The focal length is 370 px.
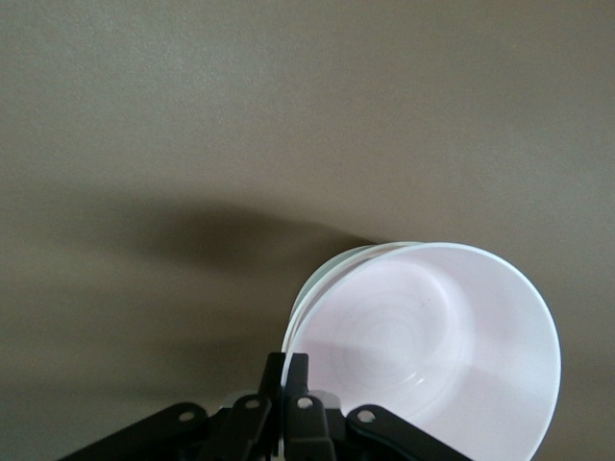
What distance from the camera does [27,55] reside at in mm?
154

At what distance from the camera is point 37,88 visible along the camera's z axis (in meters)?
0.16

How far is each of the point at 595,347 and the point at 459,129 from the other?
0.21 m

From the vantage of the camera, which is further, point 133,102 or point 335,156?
point 335,156

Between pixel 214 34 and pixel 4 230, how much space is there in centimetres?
13.2

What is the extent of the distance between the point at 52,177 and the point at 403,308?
0.18m

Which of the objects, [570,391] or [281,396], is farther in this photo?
[570,391]

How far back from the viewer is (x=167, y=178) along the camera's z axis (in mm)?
179

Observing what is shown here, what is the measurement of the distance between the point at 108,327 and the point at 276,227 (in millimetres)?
101

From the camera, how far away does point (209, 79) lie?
0.568ft

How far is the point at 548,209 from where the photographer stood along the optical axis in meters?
0.24

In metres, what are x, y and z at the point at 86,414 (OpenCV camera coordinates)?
(-0.121, 0.097, 0.199)

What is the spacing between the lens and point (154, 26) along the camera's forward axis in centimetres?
16.2

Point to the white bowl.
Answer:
(317, 279)

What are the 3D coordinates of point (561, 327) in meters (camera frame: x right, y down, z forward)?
(0.183, 0.068, 0.268)

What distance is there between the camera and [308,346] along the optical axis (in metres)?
0.19

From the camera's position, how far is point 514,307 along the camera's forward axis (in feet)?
0.58

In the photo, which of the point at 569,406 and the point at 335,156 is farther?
the point at 569,406
